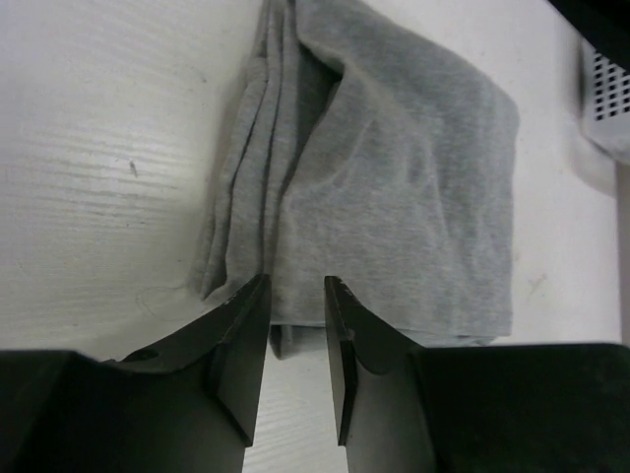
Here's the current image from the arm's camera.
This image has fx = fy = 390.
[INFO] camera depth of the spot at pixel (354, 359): 0.07 m.
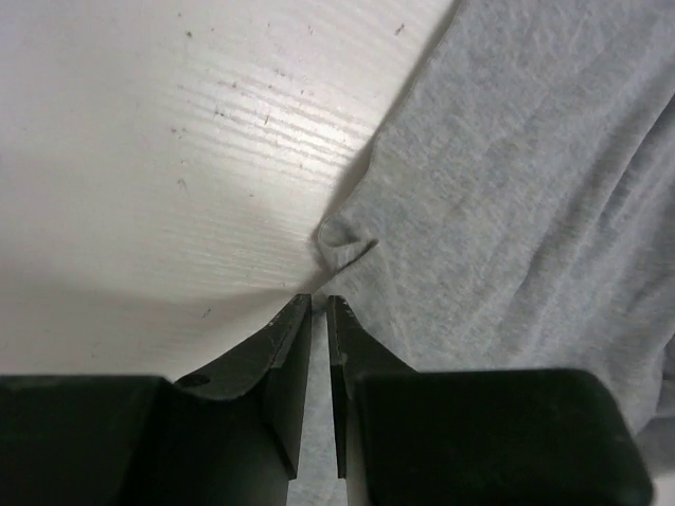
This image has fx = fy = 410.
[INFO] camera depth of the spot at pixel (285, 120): 0.15 m.
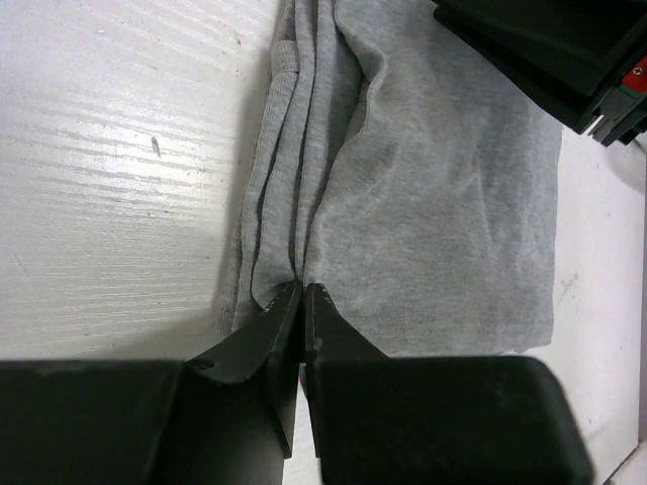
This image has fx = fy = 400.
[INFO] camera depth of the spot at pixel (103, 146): 0.11 m.
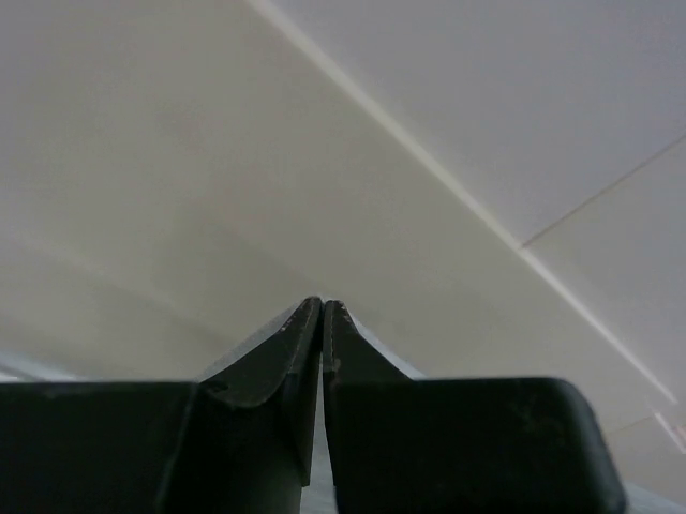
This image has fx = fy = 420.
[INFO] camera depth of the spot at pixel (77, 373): 0.58 m.
